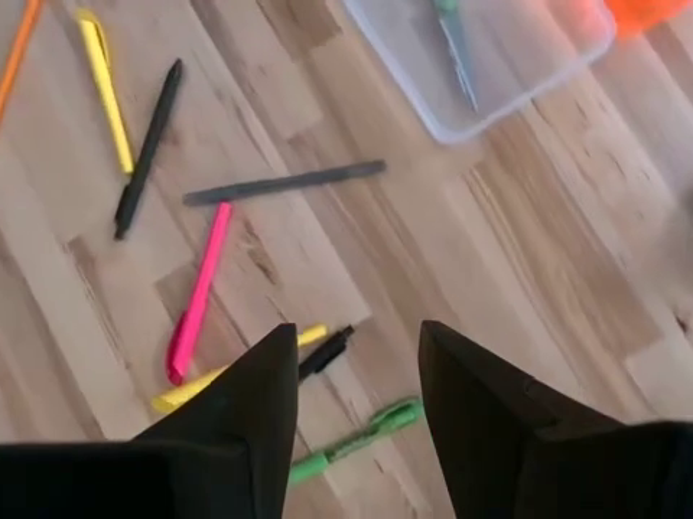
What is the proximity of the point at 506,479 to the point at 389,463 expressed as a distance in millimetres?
289

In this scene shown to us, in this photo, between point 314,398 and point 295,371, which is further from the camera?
point 314,398

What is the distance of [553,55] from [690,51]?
0.306 ft

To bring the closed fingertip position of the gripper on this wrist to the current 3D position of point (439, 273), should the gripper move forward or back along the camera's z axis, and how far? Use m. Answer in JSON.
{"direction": "forward", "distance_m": 0.230}

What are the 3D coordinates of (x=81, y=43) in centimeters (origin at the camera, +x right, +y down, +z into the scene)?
(-21.1, -17.2, 35.4)

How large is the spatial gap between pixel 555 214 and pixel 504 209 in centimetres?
3.5

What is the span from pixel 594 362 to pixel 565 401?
0.305 metres

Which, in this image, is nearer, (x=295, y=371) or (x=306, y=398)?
(x=295, y=371)

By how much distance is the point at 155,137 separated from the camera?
34.3 centimetres

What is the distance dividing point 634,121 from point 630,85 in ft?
0.086

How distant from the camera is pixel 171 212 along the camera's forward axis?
346mm

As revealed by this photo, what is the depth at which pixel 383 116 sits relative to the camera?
34.7 cm

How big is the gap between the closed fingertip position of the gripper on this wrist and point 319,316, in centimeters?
23.2

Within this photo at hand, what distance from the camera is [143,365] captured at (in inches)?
13.35

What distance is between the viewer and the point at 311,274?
0.341 m

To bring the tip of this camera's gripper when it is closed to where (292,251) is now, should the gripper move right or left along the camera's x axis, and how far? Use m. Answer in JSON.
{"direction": "left", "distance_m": 0.042}

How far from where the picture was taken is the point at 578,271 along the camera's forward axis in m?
0.338

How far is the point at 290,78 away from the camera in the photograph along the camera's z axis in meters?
0.349

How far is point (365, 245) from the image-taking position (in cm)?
34.2

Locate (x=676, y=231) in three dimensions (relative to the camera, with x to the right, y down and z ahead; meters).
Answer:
(0.227, -0.019, 0.338)

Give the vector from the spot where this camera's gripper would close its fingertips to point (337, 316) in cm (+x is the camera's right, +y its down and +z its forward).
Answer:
(-0.9, 2.2, 22.9)

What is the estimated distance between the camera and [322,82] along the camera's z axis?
349mm

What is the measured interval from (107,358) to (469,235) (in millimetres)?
284

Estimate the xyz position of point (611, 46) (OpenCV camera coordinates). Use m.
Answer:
(0.188, -0.152, 0.346)
